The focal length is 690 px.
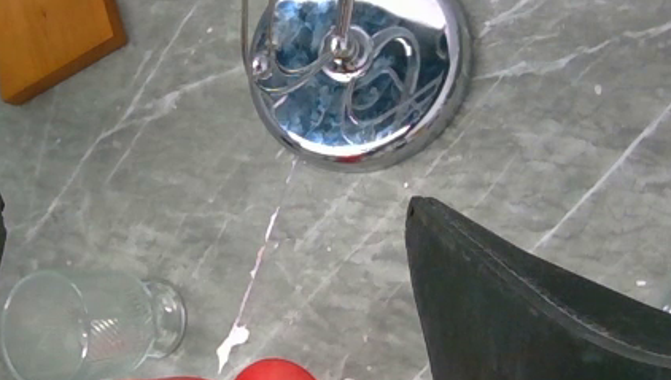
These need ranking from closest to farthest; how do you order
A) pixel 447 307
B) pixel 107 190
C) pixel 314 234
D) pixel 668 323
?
pixel 668 323
pixel 447 307
pixel 314 234
pixel 107 190

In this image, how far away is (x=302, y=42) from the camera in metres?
0.455

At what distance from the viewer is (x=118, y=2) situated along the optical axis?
1.743 ft

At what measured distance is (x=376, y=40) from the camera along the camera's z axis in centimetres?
43.9

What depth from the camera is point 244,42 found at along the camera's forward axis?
0.479 metres

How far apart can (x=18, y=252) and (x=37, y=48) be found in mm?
167

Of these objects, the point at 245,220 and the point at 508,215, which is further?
the point at 245,220

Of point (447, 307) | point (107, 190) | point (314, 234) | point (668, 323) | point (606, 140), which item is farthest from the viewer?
point (107, 190)

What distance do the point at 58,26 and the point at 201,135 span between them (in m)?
0.159

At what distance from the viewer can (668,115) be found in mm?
405

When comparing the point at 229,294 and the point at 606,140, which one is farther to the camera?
the point at 229,294

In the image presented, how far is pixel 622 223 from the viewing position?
407 mm

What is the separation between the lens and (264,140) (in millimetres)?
478

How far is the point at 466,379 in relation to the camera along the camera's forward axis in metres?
0.118

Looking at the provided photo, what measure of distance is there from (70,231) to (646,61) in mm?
409

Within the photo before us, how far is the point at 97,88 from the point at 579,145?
1.150 feet

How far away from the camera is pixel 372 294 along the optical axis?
0.444 metres

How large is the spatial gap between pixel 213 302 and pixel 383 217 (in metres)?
0.132

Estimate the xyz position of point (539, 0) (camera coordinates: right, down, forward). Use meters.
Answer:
(0.122, -0.115, 0.432)

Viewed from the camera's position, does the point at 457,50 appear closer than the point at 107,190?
Yes

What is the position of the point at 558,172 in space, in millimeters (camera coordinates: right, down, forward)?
(125, -11, 419)

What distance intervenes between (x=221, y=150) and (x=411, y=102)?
5.57 inches

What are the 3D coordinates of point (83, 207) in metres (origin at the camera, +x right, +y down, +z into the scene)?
(-0.197, 0.015, 0.520)
